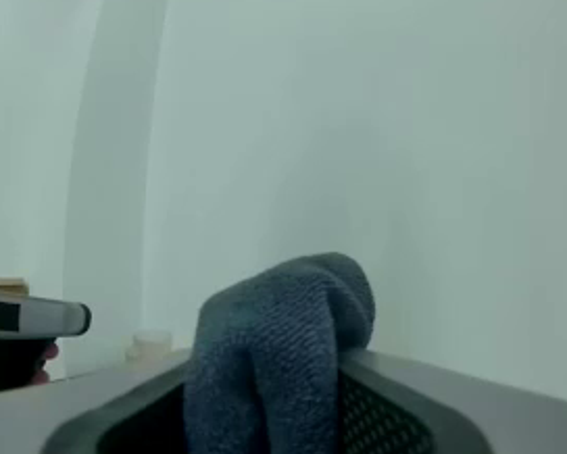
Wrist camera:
In this image, the depth of the point at (82, 161) is roughly six hundred sixteen millimetres.
The distance between the lens and the point at (413, 278) is four hundred twelve millimetres.
The vector from the point at (413, 278) to the point at (497, 17) has a length of three hundred eighty-nine millimetres.
The distance from the camera to the point at (497, 17) is three hundred forty-three millimetres.
The depth of the point at (524, 234) is three hundred thirty-four millimetres.
The point at (480, 11) lies at a distance from the point at (82, 161) of about eight hundred four millimetres.
